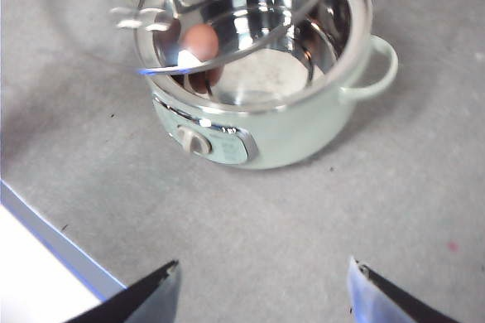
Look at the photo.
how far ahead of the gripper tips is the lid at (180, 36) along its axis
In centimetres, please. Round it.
Approximately 34 centimetres.
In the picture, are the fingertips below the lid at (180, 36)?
Yes.
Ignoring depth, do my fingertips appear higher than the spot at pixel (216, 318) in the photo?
Yes.
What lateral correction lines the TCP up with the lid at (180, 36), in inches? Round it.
4 inches left.
